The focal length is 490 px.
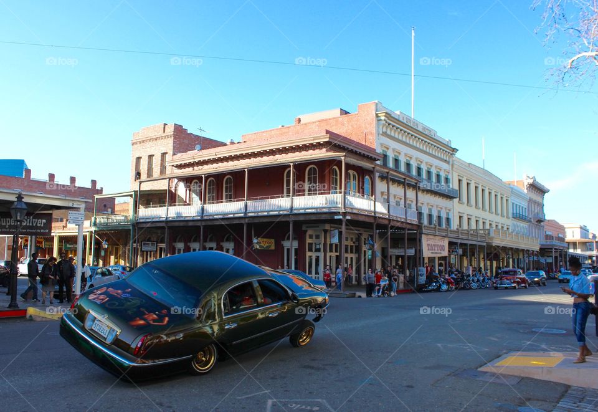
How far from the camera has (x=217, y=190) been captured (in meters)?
34.8

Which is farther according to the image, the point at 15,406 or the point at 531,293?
the point at 531,293

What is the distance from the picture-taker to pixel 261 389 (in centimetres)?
605

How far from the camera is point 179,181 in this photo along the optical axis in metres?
37.7

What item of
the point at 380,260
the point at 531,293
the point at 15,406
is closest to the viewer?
the point at 15,406

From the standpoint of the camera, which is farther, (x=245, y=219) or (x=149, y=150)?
(x=149, y=150)

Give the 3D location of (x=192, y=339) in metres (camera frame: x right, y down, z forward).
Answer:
(-1.36, 1.71, 6.30)

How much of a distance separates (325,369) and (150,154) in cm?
3771

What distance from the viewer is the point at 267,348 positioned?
886 cm

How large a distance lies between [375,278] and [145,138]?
26.4m

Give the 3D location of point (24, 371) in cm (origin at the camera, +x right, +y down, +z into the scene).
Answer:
(-377, 227, 675)

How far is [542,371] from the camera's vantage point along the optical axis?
7.07m

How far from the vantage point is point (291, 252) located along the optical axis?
28062 millimetres

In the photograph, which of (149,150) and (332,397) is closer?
(332,397)

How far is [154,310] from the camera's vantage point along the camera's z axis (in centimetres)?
630

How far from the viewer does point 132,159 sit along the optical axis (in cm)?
4312

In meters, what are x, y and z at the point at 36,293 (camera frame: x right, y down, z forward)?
(-9.51, 3.16, 17.80)

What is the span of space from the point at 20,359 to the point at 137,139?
37673 millimetres

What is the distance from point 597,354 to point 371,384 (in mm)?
4629

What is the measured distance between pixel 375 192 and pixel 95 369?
27.0m

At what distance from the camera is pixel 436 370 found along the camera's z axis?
288 inches

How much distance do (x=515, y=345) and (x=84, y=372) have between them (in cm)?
761

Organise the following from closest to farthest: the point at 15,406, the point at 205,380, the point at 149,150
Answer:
the point at 15,406
the point at 205,380
the point at 149,150
